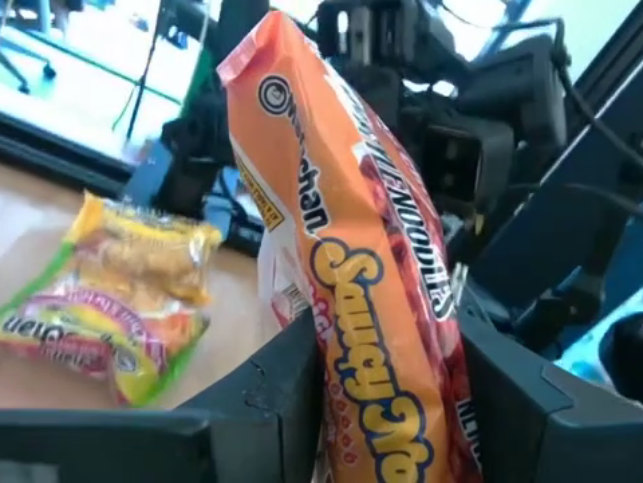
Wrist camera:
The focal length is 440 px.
Question: distance from camera to the red Maruchan packet at <356, 290>? Roughly is fine. Tell me briefly.
Answer: About 8 centimeters.

Question: From the camera's viewpoint, is the surface at <361, 354> closer in than the surface at <521, 263>? Yes or no?
Answer: Yes.

Question: Any idea how far the red Maruchan packet at <356, 290> is from the surface at <66, 129>? Roughly is fine. Tell me briefly.
Answer: ~59 centimeters

Question: Am I right that the surface at <8, 77> is closer to the camera than the surface at <66, 129>, or not? Yes or no?
Answer: No.

Question: closer to camera: the surface at <67, 350> or the surface at <205, 148>? Answer in a sentence.
Answer: I'd say the surface at <67, 350>.

Question: How far is the surface at <461, 354> from me, looking through this camera? Roughly is fine. Tell me briefly.
Answer: About 8 centimeters from the camera.

Question: What's the straight distance from the surface at <521, 263> over to the surface at <205, 148>? Roughly is fine. Tell me briefly.
Answer: Straight line: 279 centimeters.

